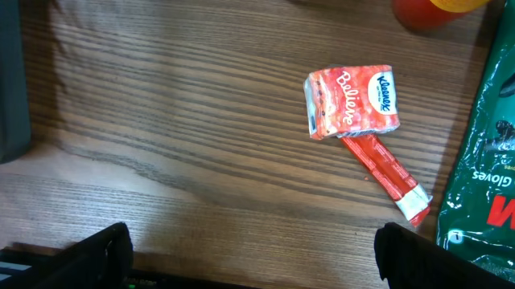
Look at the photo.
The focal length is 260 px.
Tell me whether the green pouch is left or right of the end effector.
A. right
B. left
A

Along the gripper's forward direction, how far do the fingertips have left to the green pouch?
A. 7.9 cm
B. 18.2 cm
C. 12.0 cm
C

